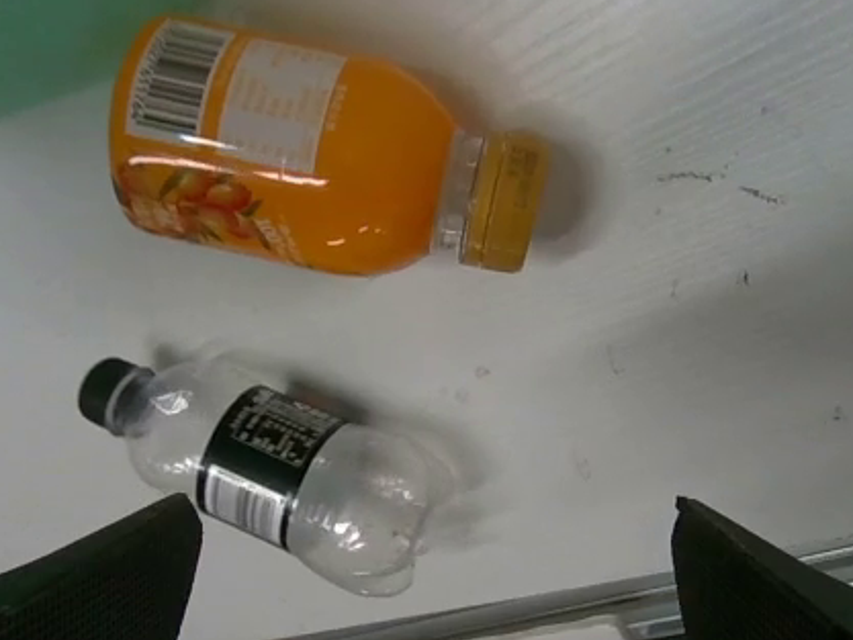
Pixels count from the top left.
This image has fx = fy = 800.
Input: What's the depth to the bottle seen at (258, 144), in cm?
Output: 20.5 centimetres, roughly.
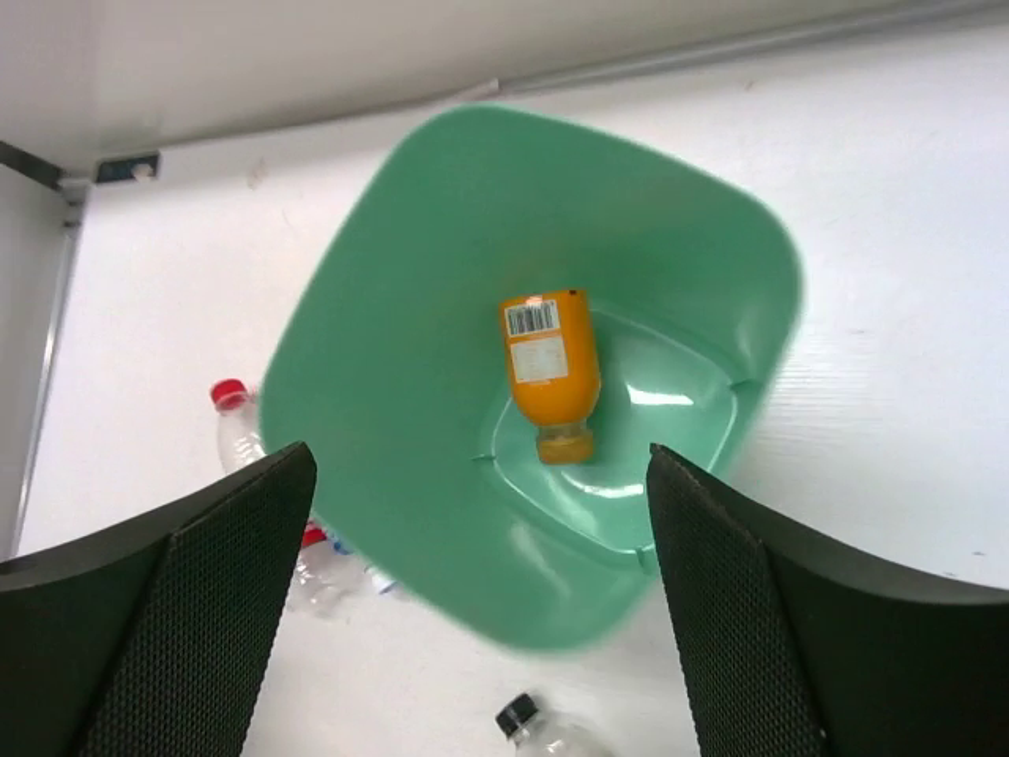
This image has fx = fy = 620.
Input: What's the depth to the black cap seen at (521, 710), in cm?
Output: 44.6 centimetres, roughly.
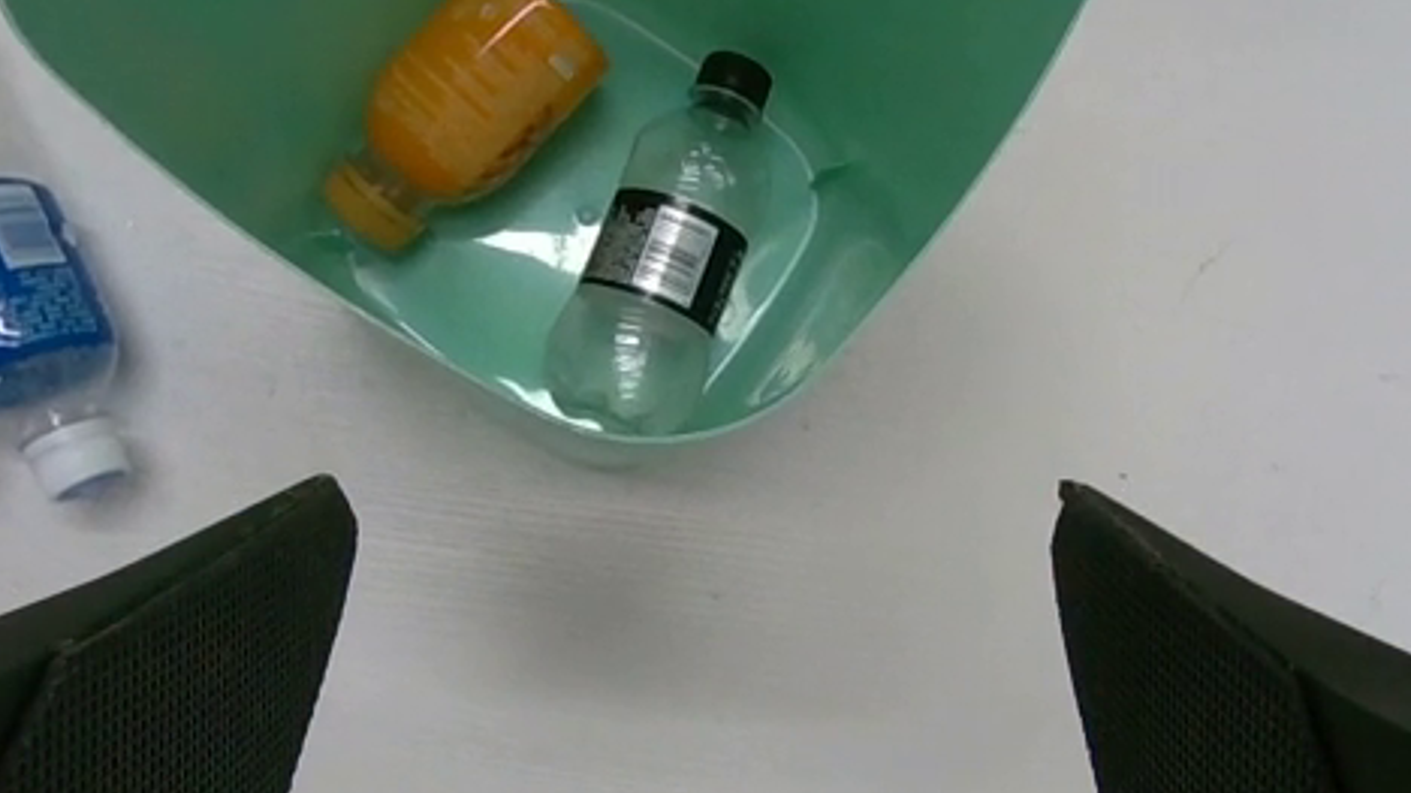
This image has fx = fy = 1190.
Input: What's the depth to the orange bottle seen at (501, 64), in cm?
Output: 43.3 centimetres, roughly.
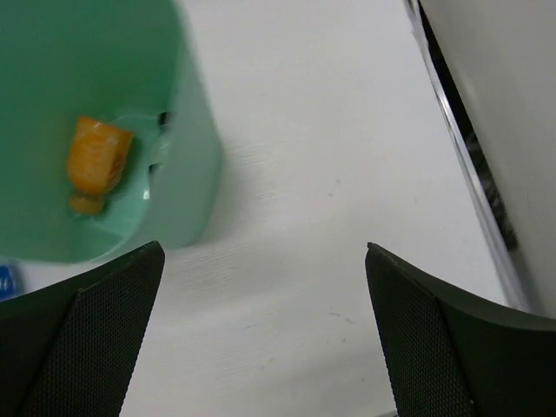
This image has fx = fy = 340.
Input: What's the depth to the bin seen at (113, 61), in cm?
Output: 35.5 centimetres, roughly.
